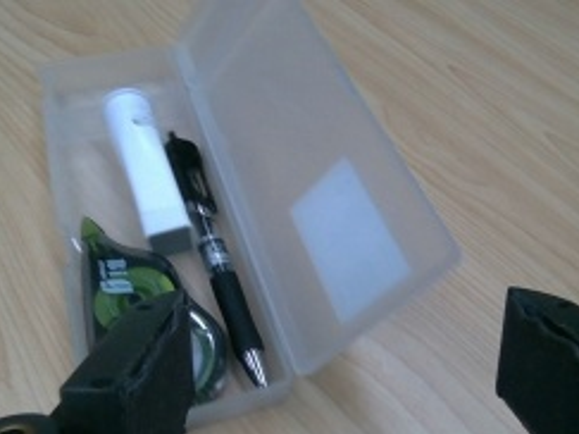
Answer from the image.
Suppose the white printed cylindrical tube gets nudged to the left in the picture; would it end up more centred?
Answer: no
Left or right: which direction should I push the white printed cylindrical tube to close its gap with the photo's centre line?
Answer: right
